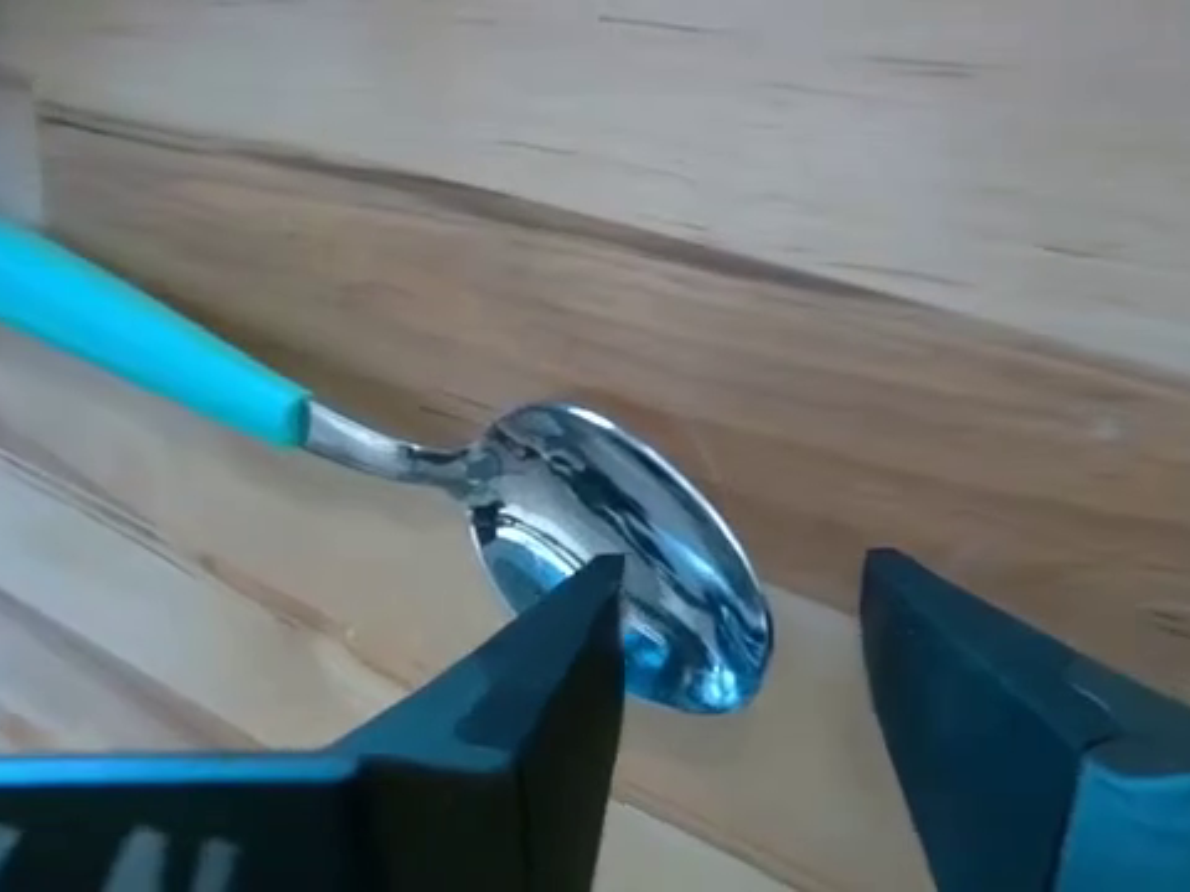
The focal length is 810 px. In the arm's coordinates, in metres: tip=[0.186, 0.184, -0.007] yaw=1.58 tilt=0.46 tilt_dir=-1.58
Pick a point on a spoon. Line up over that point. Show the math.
Spoon: at (573, 496)
Where the gripper would land: (765, 576)
Offset right in the image ≈ -0.028 m
Offset up in the image ≈ 0.008 m
Image right, in the arm's axes = (cos(yaw), sin(yaw)) = (cos(1.58), sin(1.58)) = (-0.009, 1.000)
Image up, in the arm's axes = (-sin(yaw), cos(yaw)) = (-1.000, -0.009)
Move = offset right × image right + offset up × image up = -0.028 × (-0.009, 1.000) + 0.008 × (-1.000, -0.009) = (-0.008, -0.028) m
Goal = tip + move = (0.186, 0.184) + (-0.008, -0.028) = (0.178, 0.156) m
Length of the move = √((-0.008)² + (-0.028)²) = 0.029 m
Lined up already (within 0.02 m)? 0.029 ≥ 0.02, so no
